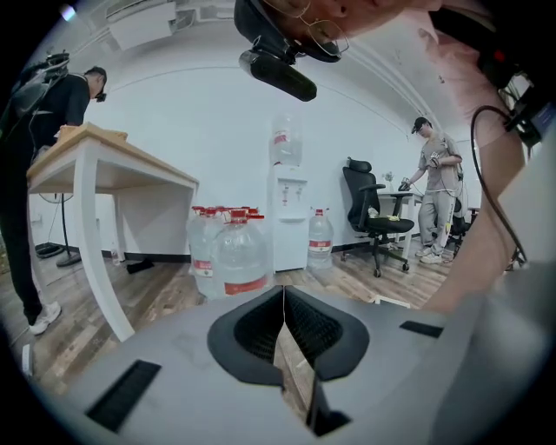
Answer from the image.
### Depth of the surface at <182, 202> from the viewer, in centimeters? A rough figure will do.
96 centimeters

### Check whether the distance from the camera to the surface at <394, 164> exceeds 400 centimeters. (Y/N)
N

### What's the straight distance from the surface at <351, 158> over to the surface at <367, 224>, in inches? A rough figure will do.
32 inches

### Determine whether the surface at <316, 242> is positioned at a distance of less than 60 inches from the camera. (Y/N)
Y

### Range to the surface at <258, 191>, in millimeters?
1124 millimeters

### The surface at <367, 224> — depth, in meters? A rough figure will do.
1.00 meters

